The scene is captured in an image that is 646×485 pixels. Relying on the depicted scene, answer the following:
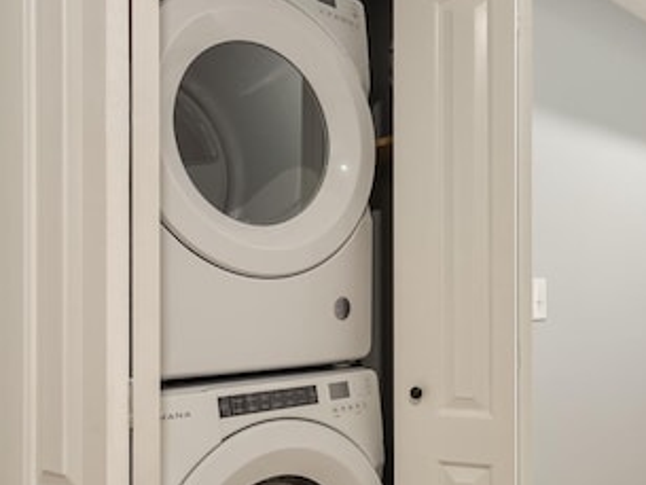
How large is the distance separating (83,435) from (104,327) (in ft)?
0.59

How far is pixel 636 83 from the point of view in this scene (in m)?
2.45

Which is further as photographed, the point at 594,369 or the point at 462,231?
the point at 594,369

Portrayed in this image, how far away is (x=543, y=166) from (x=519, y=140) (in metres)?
0.59

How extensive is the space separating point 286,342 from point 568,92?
126cm

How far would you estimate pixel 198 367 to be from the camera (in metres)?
1.36

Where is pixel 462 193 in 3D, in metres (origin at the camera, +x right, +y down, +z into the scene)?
(0.32, -0.11, 1.55)

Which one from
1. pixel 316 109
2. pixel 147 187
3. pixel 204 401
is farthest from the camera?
pixel 316 109

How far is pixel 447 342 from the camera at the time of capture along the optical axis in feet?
5.10

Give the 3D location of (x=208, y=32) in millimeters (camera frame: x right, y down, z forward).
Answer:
(-212, -397, 1403)

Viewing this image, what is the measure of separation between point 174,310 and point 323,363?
409 millimetres

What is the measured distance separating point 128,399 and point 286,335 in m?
0.46

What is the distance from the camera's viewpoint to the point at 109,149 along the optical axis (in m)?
1.08

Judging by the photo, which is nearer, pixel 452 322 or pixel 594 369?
pixel 452 322

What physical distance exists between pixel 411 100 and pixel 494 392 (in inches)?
27.5

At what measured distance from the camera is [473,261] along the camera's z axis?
5.01 feet

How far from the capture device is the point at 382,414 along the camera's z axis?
5.83 ft

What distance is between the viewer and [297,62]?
1.56 m

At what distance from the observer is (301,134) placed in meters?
1.63

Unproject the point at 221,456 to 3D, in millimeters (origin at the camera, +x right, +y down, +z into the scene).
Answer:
(-191, 411, 1334)

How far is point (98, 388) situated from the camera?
1074mm

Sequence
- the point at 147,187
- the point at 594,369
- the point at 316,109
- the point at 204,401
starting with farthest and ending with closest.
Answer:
the point at 594,369
the point at 316,109
the point at 204,401
the point at 147,187

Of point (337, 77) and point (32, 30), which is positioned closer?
point (32, 30)
